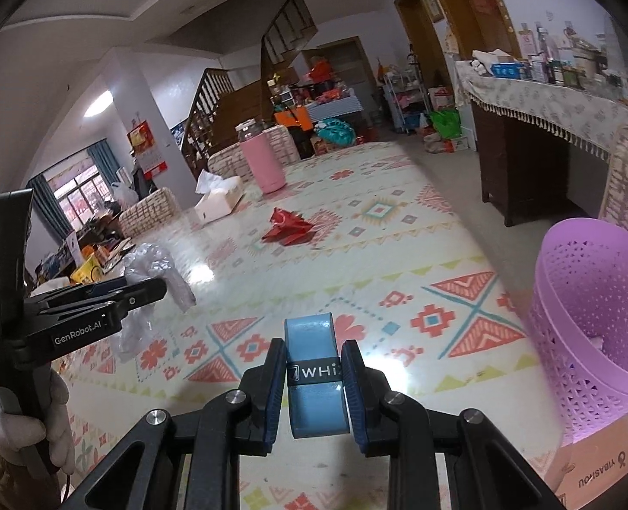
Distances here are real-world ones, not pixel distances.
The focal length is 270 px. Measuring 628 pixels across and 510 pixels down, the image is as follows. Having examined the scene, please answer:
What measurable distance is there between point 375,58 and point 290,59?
149.9cm

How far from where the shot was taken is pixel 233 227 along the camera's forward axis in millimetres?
534

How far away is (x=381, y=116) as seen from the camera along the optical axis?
4125 millimetres

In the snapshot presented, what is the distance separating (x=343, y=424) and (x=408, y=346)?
4.54 inches

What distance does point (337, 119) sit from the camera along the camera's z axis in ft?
8.918

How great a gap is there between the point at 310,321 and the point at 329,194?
15.25 inches

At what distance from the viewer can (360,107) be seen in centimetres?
263.9

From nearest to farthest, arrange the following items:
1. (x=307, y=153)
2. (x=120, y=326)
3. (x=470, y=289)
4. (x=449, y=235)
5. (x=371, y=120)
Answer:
1. (x=120, y=326)
2. (x=470, y=289)
3. (x=449, y=235)
4. (x=307, y=153)
5. (x=371, y=120)

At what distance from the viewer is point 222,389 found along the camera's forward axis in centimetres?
21.0

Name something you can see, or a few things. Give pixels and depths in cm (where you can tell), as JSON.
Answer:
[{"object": "red wrapper", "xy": [287, 229], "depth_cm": 38.9}, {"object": "blue tape roll", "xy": [313, 376], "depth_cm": 10.4}, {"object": "purple basket", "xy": [596, 316]}]

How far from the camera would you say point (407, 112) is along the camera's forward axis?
333.7 cm

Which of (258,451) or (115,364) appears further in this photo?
(115,364)

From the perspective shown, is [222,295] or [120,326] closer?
[120,326]

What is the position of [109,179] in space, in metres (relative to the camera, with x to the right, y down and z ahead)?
(-5.012, -1.993, 4.938)

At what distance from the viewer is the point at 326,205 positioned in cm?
44.9

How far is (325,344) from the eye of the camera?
0.117m

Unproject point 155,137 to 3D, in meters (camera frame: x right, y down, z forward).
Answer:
(-1.796, -1.388, 2.444)

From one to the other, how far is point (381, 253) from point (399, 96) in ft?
12.917
